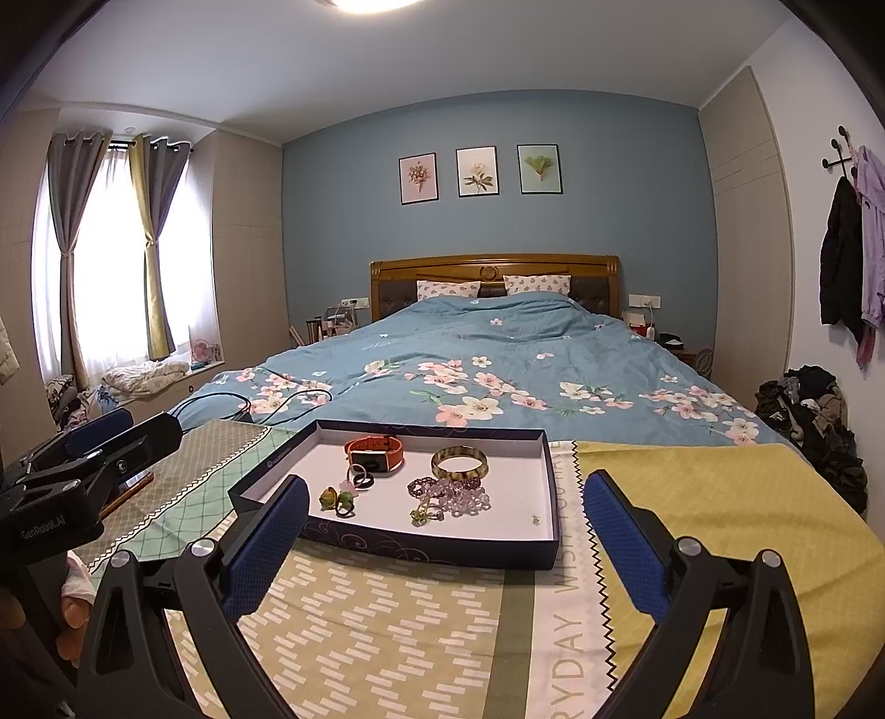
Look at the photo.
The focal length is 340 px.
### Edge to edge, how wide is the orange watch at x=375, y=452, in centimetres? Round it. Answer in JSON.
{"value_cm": 6}

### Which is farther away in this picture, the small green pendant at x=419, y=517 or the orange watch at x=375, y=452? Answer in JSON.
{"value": "orange watch"}

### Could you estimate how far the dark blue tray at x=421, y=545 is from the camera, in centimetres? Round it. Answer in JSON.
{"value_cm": 23}

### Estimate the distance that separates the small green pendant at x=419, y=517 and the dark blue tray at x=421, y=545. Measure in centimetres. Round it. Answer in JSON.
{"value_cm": 6}

